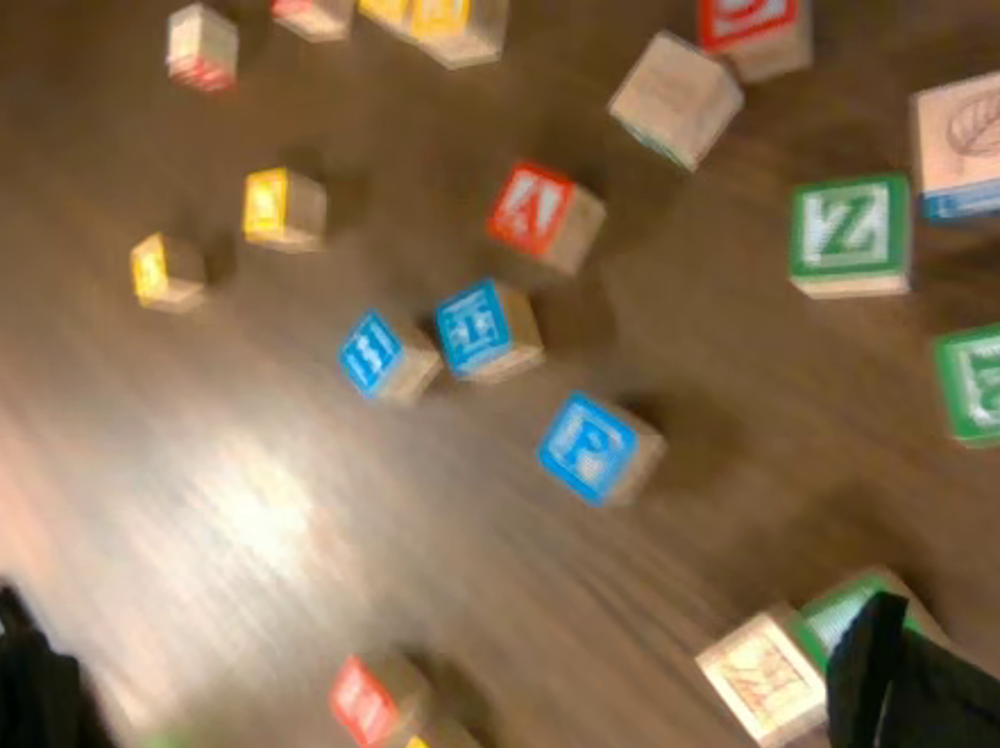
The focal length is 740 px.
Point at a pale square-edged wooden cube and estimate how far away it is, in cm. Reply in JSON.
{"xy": [681, 98], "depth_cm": 25.8}
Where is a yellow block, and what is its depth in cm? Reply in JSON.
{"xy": [268, 182], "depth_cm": 38.6}
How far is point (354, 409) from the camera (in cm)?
38.2
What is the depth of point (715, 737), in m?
0.267
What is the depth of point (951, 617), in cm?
22.8
